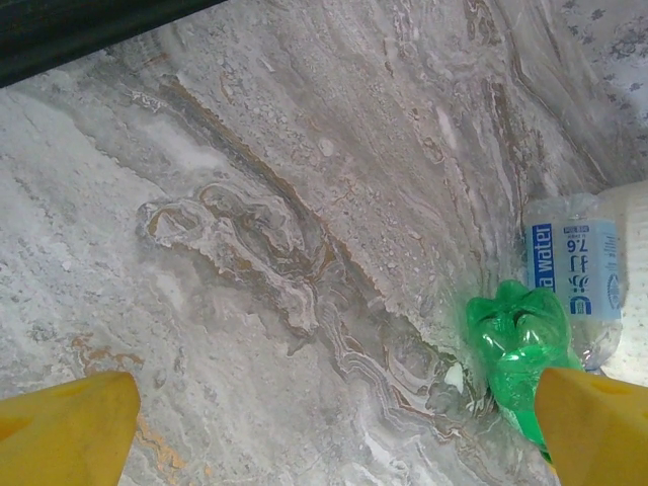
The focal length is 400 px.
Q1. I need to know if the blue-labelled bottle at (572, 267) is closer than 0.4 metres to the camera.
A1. yep

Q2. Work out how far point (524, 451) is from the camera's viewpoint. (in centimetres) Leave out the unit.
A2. 31.4

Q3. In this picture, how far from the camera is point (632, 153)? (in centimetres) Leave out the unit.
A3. 51.3

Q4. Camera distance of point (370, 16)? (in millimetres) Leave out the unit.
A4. 258

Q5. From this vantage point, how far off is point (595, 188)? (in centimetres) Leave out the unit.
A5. 43.8

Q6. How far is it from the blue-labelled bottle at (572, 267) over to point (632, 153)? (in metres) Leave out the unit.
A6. 0.331

